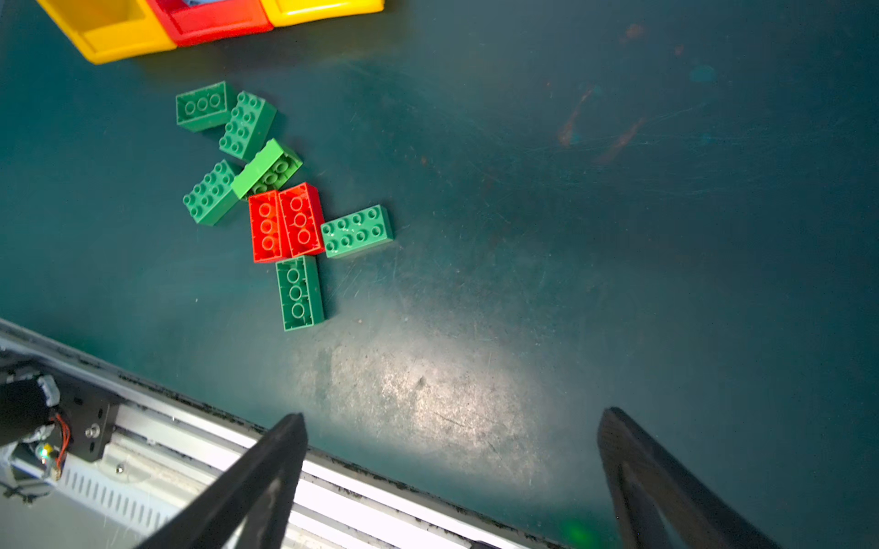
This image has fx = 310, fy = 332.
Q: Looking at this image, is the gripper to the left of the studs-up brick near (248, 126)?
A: No
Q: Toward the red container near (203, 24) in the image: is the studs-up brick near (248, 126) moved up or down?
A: up
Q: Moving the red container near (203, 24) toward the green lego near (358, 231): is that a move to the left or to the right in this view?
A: right
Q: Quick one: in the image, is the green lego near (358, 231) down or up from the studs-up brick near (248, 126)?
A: down
